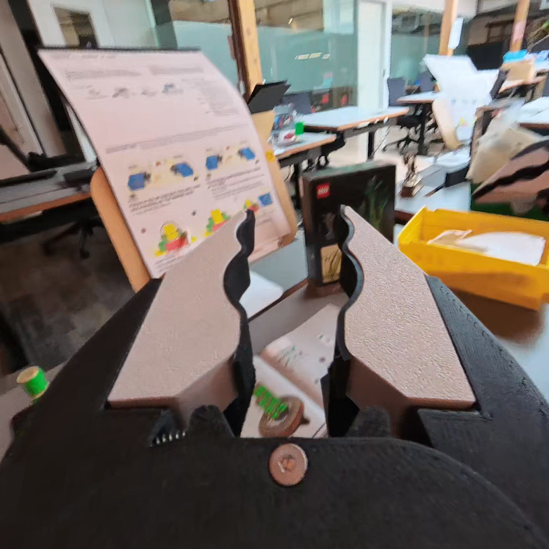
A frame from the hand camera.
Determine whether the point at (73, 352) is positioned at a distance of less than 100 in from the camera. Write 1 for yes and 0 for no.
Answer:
1
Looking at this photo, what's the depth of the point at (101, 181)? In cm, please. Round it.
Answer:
about 48 cm
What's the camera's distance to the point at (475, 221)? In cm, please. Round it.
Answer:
about 74 cm
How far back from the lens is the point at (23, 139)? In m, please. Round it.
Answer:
about 3.27 m
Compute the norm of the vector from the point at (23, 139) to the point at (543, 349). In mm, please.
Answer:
about 4288 mm
